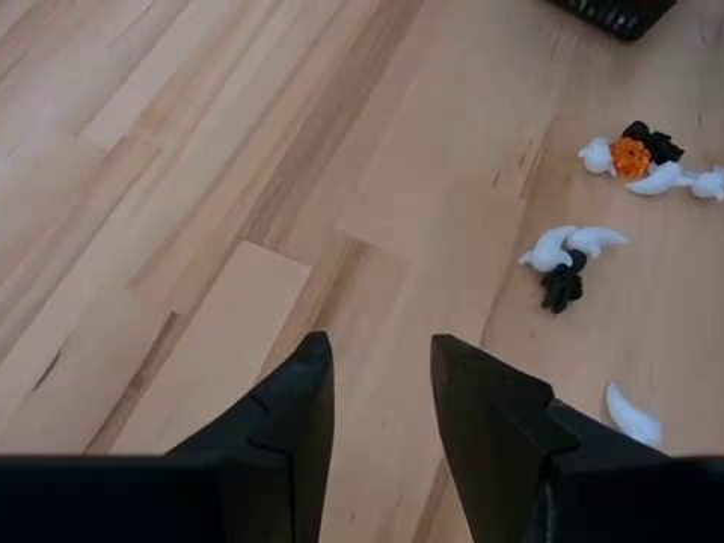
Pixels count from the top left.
Which is closer: the surface at x=468, y=503, the surface at x=252, y=240? -> surface at x=468, y=503
Looking at this photo, what's the depth of the surface at x=441, y=303? Answer in meters. -> 0.255
The surface at x=275, y=282 closer than 0.5 m to the lens? (Y/N) -> Y
quick q: the surface at x=623, y=174 under 0.61 m from the cam? (Y/N) -> Y
Report the point-to-point distance between the surface at x=441, y=303 and the surface at x=468, y=503. Answer in meters. -> 0.172
Where along the depth axis is the surface at x=673, y=175, counting from the camera? Answer in meters. -> 0.289
What's the range from the camera to the surface at x=361, y=205? Answer in meters. -> 0.277
distance from the surface at x=673, y=175 to the surface at x=275, y=282? Answer in meters. -> 0.238
